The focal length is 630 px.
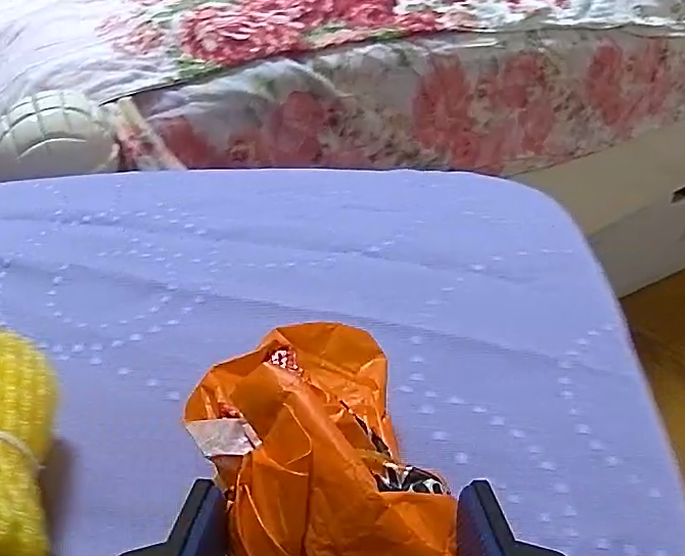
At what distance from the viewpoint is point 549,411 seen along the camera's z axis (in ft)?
0.61

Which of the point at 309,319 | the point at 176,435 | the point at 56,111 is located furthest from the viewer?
the point at 56,111

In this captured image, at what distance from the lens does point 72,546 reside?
0.493ft

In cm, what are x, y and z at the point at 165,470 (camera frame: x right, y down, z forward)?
(-5.2, 5.5, 17.1)

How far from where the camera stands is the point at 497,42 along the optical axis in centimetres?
61.8

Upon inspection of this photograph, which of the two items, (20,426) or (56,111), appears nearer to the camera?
(20,426)

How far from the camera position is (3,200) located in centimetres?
29.4

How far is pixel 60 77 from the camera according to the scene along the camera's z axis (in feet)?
1.43

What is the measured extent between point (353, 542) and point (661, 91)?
0.93 metres

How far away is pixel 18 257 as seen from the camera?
253mm

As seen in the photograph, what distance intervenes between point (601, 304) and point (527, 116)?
52.2 cm

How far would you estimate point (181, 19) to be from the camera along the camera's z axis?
491mm

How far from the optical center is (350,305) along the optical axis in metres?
0.23

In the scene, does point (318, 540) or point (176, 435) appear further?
point (176, 435)

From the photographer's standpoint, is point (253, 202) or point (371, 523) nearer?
point (371, 523)

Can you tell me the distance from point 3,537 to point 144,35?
44.6 cm

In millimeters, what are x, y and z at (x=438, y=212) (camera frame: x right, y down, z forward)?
(42, -29, 275)

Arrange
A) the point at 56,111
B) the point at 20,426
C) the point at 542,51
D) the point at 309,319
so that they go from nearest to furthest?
the point at 20,426 < the point at 309,319 < the point at 56,111 < the point at 542,51

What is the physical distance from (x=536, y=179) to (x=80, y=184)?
60.6 cm

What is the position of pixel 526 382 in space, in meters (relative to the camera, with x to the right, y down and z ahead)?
(0.059, 0.033, 0.194)

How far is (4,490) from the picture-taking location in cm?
12.7

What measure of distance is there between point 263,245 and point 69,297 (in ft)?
0.27

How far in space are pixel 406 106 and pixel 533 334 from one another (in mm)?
417
